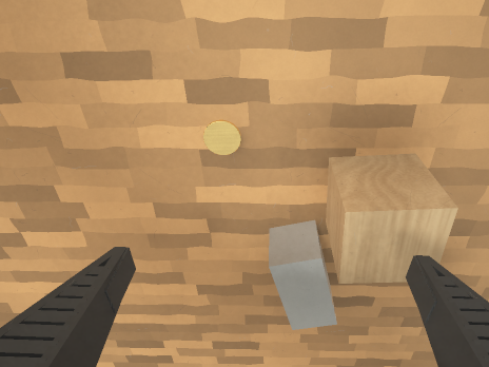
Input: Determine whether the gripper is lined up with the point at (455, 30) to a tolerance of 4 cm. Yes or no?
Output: No
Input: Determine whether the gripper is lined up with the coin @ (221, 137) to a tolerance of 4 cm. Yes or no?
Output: Yes
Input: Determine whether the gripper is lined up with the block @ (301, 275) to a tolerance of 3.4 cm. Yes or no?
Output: No
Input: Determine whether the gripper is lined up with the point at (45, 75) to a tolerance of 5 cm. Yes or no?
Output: No
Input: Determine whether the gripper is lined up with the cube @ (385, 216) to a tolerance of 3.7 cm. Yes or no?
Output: No
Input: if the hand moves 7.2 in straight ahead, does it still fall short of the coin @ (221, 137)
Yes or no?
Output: No
